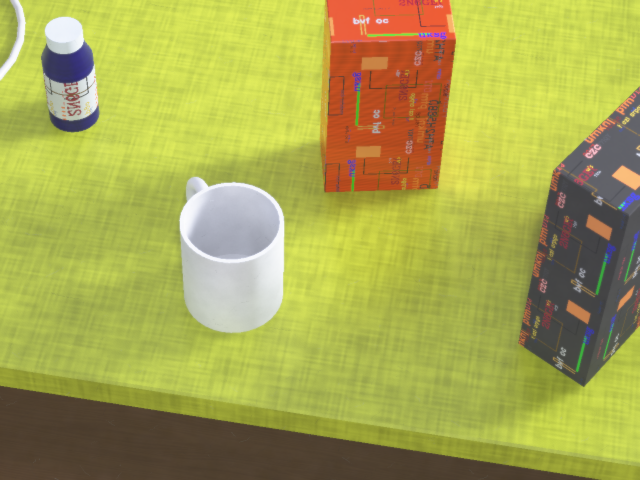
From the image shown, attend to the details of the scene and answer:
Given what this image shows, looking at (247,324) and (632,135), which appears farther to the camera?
(247,324)

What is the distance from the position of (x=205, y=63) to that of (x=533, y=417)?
45.3 cm

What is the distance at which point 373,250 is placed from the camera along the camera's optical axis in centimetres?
134.6

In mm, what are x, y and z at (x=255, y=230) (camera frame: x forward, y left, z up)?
(1306, 51, 7)

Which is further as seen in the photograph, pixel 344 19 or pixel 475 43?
pixel 475 43

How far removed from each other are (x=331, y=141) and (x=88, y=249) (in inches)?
8.44

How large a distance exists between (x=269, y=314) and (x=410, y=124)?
19.0cm

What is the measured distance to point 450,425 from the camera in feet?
4.076

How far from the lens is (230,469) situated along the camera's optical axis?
204.6cm

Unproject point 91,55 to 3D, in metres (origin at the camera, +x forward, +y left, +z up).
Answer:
(1.378, 0.190, 0.153)

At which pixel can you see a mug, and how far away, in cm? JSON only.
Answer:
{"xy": [231, 235], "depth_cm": 131.7}

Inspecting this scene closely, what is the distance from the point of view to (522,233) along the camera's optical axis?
1362 millimetres

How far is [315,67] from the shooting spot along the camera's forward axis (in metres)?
1.477

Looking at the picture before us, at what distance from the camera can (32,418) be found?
2.085 m

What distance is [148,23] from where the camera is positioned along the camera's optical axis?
1.507 m

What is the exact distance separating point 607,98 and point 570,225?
33.5 centimetres

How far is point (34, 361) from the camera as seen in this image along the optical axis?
49.97 inches

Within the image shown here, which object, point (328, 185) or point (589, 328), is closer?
point (589, 328)
